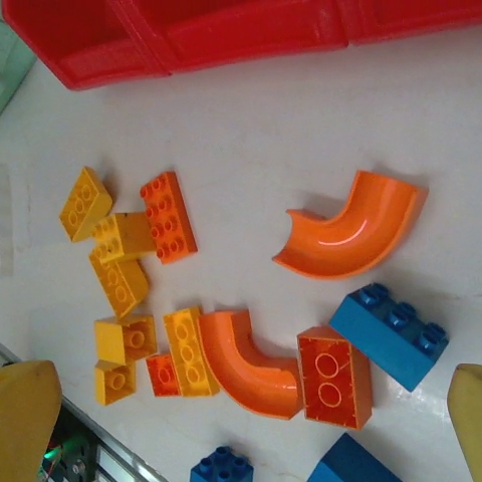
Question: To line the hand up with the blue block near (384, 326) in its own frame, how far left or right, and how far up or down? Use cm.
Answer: In the tool frame, pointing the fingers straight at the blue block near (384, 326) calls for a shift of 6 cm right and 4 cm down.

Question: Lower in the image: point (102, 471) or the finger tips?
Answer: Point (102, 471) is lower in the image.

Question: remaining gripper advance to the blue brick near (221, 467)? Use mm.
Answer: 103 mm in the pointing direction.

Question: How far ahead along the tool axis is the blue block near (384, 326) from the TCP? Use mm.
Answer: Approx. 74 mm.

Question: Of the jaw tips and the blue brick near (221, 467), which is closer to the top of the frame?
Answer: The jaw tips are nearer the top of the frame than the blue brick near (221, 467).

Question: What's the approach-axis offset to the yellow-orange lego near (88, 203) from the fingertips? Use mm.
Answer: 243 mm in the pointing direction.

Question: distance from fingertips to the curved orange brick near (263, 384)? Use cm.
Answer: 17 cm away.

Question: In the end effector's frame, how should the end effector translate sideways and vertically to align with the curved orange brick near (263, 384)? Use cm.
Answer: The in-plane displacement from the gripper axis to the curved orange brick near (263, 384) amounts to 1 cm right and 12 cm down.

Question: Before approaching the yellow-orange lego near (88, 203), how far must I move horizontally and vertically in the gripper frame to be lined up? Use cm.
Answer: Aligning the claw with the yellow-orange lego near (88, 203) in the gripper frame takes 14 cm left and 5 cm down.

